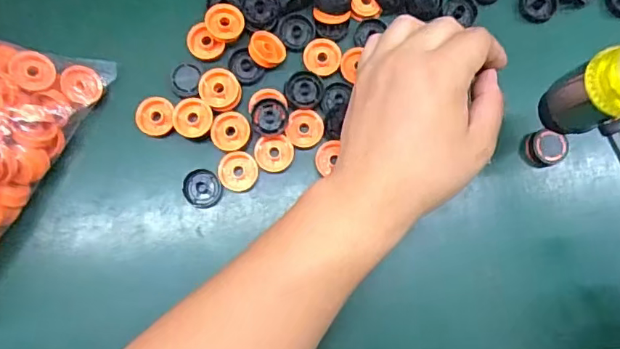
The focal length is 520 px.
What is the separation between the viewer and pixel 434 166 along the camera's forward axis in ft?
0.938

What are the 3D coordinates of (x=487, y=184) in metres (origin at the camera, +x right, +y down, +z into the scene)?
(0.123, 0.007, 0.359)

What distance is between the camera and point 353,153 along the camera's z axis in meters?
0.298

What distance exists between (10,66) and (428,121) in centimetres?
26.0

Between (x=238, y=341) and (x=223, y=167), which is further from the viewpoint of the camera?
(x=223, y=167)

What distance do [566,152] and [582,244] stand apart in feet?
0.211

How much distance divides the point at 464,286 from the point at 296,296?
135mm

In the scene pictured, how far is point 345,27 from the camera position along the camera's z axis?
0.370m

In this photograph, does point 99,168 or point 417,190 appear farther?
point 99,168

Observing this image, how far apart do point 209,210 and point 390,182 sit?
129mm

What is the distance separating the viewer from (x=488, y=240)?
357 millimetres

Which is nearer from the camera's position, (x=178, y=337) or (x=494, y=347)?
(x=178, y=337)

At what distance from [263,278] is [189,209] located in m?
0.091

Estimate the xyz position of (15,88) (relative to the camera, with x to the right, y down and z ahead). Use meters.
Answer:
(-0.184, -0.054, 0.323)

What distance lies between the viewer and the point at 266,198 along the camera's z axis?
1.148ft

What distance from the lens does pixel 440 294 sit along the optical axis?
0.348 m

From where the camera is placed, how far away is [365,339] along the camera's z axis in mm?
338

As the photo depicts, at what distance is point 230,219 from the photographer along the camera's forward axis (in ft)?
1.135

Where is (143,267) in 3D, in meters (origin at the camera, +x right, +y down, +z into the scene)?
(-0.111, 0.062, 0.344)

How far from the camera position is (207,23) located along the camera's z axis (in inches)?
13.80

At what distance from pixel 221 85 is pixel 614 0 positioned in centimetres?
29.2
